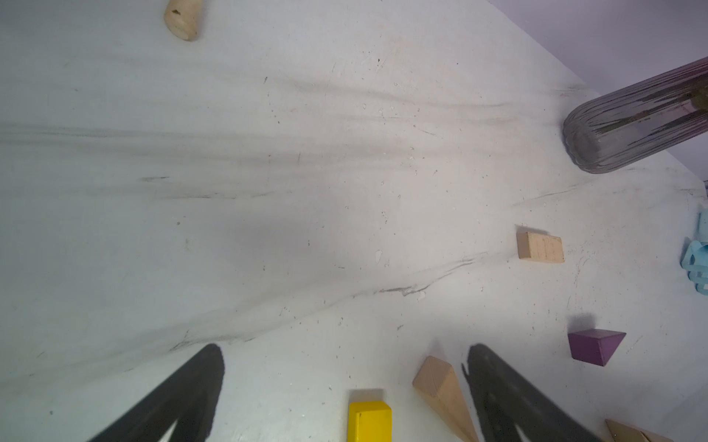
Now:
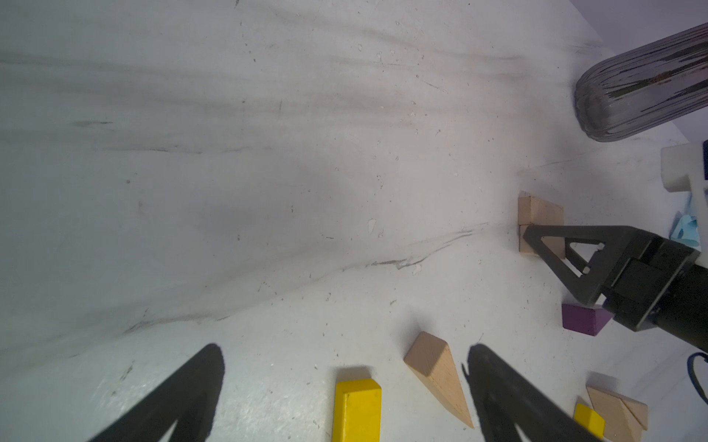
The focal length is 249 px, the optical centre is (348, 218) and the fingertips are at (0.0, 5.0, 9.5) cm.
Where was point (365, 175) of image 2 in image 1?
[371, 212]
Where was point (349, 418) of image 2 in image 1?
[361, 437]
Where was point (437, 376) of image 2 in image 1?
[443, 397]
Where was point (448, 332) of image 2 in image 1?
[454, 356]
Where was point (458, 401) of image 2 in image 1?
[465, 423]
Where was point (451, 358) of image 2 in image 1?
[456, 380]
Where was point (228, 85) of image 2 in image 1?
[257, 143]
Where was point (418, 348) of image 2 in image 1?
[425, 371]
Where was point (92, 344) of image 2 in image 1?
[143, 360]
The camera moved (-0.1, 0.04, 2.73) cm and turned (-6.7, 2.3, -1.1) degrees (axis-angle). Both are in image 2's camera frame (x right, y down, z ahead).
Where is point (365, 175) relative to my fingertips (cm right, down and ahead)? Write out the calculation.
Same point in image 1: (371, 212)
Lens distortion: small
Corrected for the turn = (371, 212) rotated by (6.7, -2.3, 1.1) degrees = (362, 183)
Parallax in y = 183 - 175 = 8 px, too small to triangulate
Depth ≈ 19.7 cm
Right of the camera ≈ 1.3 cm
Down from the camera ≈ -3.1 cm
Offset = (right, down, depth) - fingertips = (1.3, -3.1, 19.7) - (0.0, 5.0, 9.5) = (1.3, -8.1, 10.2) cm
Would the fingertips close on that exact spot? no
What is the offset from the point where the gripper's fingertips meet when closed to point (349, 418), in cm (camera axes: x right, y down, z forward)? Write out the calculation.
Same point in image 1: (361, 437)
Lens distortion: small
Corrected for the turn = (361, 437) rotated by (6.7, -2.3, 1.1) degrees = (347, 390)
Parallax in y = 390 - 418 = -28 px
Pixels from centre = 390 - 218 = 172 px
Depth = (focal length · move down - pixels from centre · move ahead) / parallax = (249 · 0.04 - 172 · 2.73) / (-28) = (9.96 - 469.56) / (-28) = -459.6 / (-28) = 16.4 cm
Right of the camera ≈ 0.1 cm
Down from the camera ≈ 12.4 cm
Offset = (right, down, depth) - fingertips = (0.1, 12.4, 16.4) - (0.0, 5.0, 9.5) = (0.1, 7.4, 6.9) cm
Would the fingertips close on that exact spot? no
